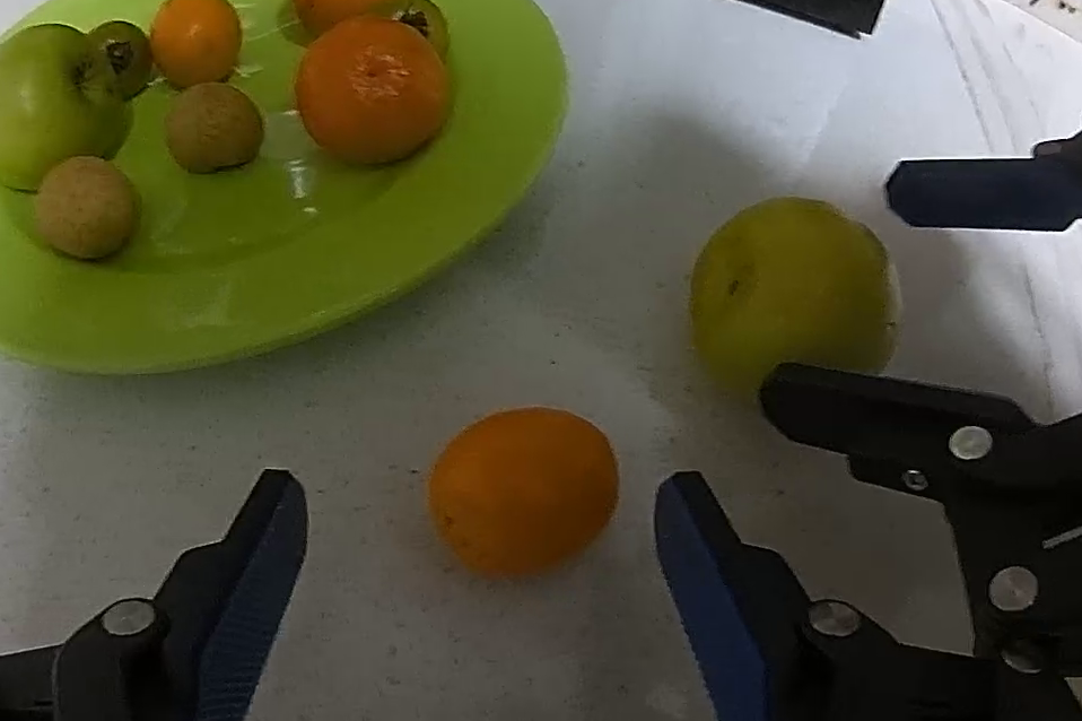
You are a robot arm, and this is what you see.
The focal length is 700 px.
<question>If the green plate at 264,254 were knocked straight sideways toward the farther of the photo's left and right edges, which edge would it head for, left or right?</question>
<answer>right</answer>
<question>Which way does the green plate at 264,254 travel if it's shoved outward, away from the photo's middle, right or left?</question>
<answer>left</answer>
